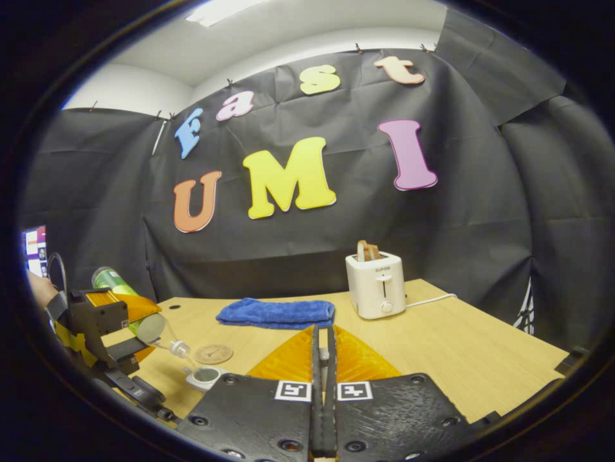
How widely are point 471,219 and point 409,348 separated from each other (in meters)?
0.528

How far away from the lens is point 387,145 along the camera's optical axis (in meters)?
0.639

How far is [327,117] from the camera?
2.476ft

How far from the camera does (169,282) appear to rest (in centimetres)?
91.9

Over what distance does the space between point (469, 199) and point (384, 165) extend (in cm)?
33.1

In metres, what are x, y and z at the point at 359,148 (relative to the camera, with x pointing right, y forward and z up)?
(0.187, 0.691, 0.349)

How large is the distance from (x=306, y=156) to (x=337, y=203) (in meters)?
0.253

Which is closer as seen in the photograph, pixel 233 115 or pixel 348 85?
pixel 348 85

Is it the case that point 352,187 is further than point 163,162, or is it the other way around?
point 163,162

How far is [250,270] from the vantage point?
0.775 meters

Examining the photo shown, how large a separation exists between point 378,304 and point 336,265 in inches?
11.01

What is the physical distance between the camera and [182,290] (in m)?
0.892

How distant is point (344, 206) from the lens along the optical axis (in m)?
0.696

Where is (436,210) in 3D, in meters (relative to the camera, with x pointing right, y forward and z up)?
(0.428, 0.586, 0.083)

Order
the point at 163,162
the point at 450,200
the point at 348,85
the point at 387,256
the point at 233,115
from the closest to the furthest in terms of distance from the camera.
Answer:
the point at 387,256, the point at 450,200, the point at 348,85, the point at 233,115, the point at 163,162

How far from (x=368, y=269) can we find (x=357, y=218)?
281mm

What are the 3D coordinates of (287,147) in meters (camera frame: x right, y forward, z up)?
(-0.090, 0.789, 0.393)

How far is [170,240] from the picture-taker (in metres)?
0.899

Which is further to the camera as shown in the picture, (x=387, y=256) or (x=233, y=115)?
(x=233, y=115)

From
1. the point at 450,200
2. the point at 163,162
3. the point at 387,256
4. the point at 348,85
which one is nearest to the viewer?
the point at 387,256

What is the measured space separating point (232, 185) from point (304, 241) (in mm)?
432

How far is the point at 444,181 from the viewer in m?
0.562

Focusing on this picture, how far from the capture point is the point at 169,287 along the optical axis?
3.014 ft
